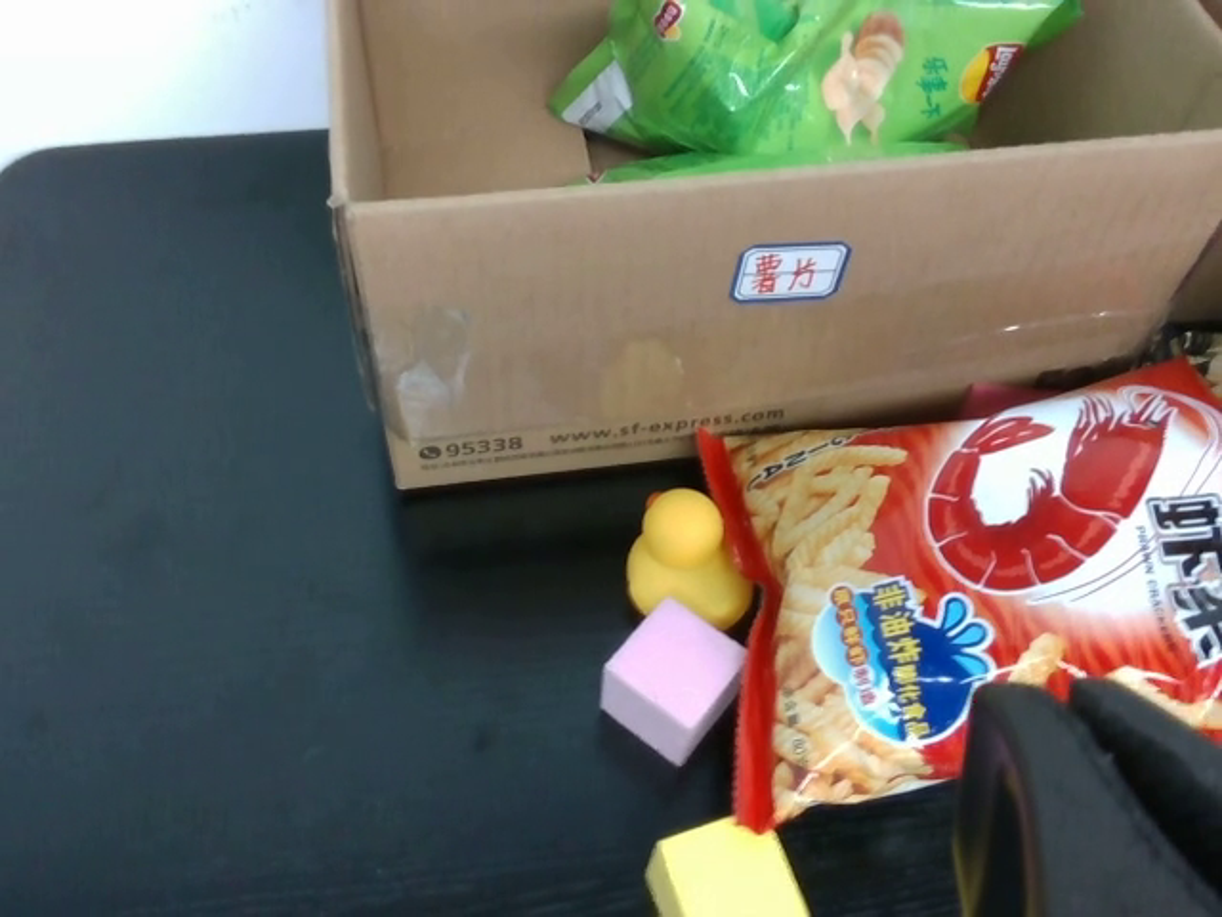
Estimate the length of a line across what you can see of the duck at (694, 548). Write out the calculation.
Physical size ≈ 4.2 cm
Edges: (684, 606), (705, 496)
Size in pixels = √((705 - 684)² + (606 - 496)²) = 112 px
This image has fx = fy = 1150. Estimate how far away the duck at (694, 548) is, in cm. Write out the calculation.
Distance = focal length · physical size / size in pixels = 1150 · 4.2 / 112 = 43.1 cm
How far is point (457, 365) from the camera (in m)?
0.406
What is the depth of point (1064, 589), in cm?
36.0
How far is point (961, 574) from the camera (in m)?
0.368
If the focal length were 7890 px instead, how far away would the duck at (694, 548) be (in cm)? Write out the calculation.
Distance = focal length · physical size / size in pixels = 7890 · 4.2 / 112 = 295.9 cm
